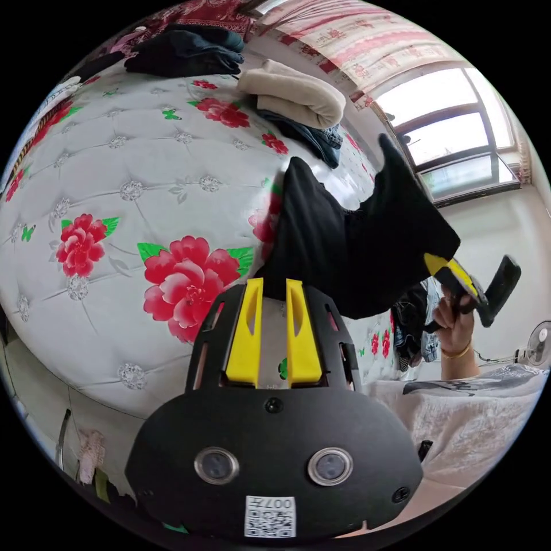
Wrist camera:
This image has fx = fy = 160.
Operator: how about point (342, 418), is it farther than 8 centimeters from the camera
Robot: no
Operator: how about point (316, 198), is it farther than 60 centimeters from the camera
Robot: no
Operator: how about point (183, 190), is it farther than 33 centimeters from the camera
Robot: no
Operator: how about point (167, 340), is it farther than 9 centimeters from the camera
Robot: yes
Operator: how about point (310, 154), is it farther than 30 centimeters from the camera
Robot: yes
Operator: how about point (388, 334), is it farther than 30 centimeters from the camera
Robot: yes
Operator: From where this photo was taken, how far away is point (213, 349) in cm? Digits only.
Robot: 6.9
